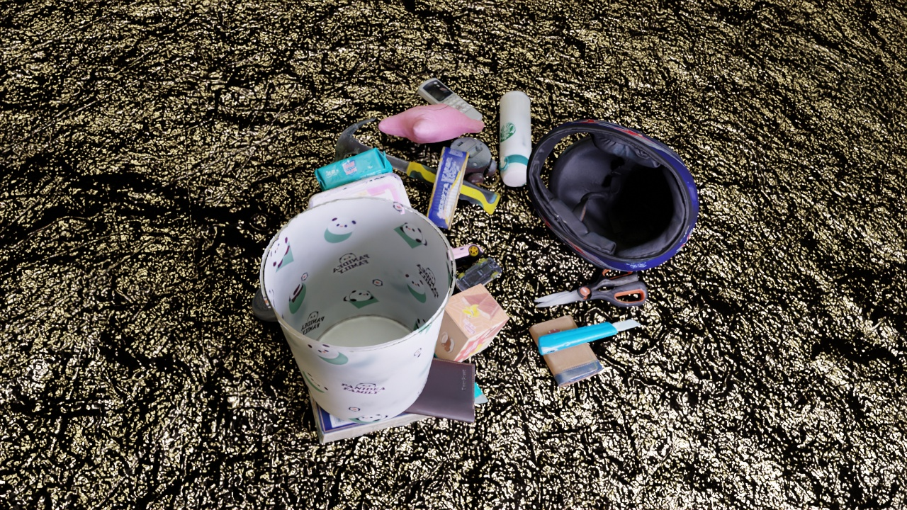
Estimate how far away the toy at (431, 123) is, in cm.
128.7
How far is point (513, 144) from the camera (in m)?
1.304
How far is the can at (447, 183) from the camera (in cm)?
118.7
